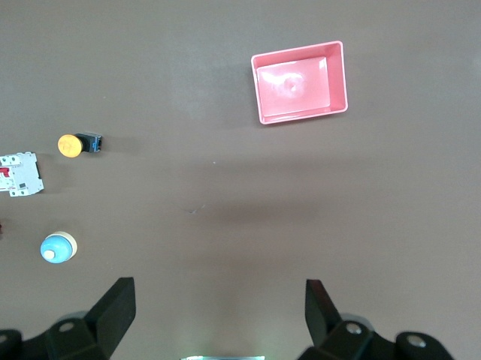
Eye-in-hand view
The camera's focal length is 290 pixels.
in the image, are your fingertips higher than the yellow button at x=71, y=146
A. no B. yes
A.
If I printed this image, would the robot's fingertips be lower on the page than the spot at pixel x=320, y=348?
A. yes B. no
B.
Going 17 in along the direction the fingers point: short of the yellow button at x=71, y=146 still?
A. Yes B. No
B.
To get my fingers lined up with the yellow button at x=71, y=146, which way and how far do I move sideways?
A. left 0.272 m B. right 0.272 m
A.
